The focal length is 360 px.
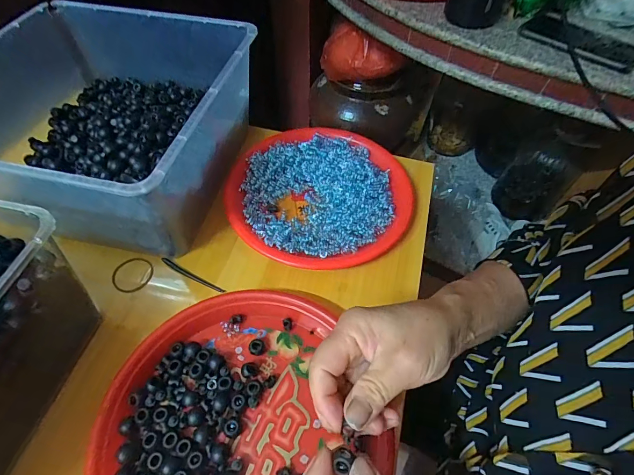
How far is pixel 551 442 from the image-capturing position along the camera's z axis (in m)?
0.209

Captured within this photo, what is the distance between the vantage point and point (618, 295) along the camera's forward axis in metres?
0.206

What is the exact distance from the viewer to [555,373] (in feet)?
0.725

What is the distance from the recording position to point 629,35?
605 mm

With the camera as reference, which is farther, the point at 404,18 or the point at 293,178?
the point at 404,18

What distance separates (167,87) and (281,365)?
41.3 centimetres

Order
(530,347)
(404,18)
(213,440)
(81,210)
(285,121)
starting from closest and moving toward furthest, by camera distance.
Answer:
(530,347)
(213,440)
(81,210)
(404,18)
(285,121)

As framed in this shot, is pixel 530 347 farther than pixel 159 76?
No

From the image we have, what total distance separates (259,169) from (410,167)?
21.0 centimetres

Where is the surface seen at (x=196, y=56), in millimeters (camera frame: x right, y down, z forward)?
(-161, -243, 480)

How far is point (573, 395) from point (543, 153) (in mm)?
883

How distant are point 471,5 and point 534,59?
5.30 inches

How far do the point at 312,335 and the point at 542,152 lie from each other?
2.842 ft

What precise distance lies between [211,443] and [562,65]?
65.7cm

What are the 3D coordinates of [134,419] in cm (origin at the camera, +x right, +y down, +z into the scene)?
(-15.6, 15.6, 30.5)

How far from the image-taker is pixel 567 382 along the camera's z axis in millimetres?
214

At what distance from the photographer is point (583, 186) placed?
91.2 cm

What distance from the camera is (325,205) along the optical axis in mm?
444

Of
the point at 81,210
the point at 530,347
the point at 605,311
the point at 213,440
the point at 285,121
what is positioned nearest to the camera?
the point at 605,311

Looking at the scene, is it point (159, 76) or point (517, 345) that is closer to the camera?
point (517, 345)

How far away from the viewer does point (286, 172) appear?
47.0 cm

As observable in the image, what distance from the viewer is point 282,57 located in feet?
3.403

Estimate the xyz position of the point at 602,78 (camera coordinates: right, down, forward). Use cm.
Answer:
(40.8, -22.7, 51.1)
